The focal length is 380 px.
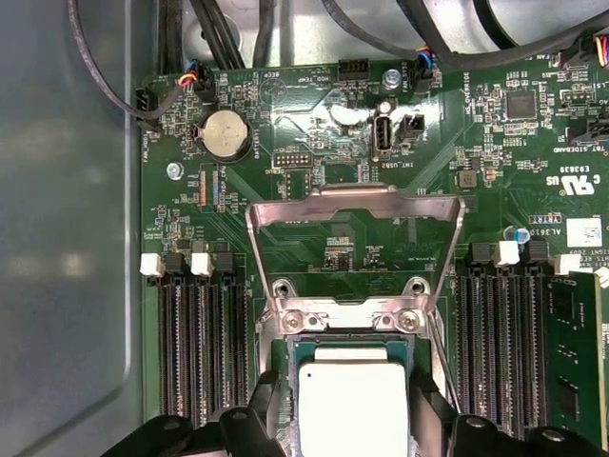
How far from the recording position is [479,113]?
0.154 meters

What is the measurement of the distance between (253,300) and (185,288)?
0.029m

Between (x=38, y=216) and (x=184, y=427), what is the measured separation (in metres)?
0.075

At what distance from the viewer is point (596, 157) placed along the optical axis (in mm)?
150

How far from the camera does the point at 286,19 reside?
0.179m

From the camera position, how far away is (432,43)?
130mm

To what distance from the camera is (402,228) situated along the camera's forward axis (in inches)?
6.13

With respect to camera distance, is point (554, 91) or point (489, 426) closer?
point (489, 426)

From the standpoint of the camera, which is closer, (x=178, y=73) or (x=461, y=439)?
(x=461, y=439)

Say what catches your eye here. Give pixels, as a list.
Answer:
- cpu cover (358,202)

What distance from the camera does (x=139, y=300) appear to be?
0.532ft

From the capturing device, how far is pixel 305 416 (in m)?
0.149

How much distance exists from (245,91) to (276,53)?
0.031 m

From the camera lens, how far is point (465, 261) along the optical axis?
0.144 meters

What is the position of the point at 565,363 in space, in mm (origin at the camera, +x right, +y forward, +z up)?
(94, 134, -46)

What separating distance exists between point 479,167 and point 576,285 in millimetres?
56

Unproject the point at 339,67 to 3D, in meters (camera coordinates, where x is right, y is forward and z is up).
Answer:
(0.015, 0.157, 0.070)
